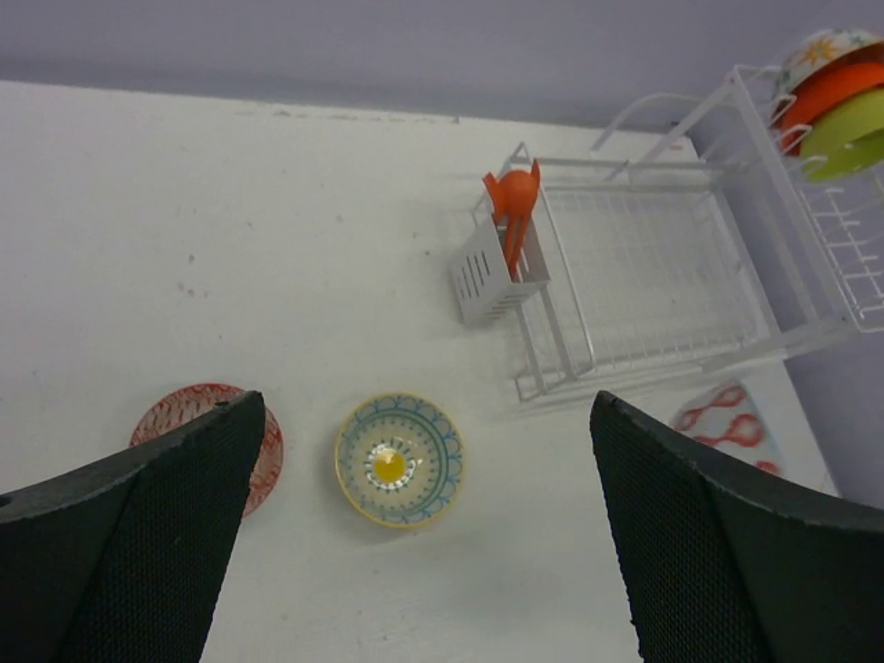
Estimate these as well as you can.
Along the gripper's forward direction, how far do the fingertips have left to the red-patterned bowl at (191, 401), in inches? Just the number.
7.2
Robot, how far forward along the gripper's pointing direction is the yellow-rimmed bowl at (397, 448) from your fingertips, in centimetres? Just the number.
19.4
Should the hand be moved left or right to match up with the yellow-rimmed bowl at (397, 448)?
left
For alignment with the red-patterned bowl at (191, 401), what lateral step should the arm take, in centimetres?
21.0 to the left
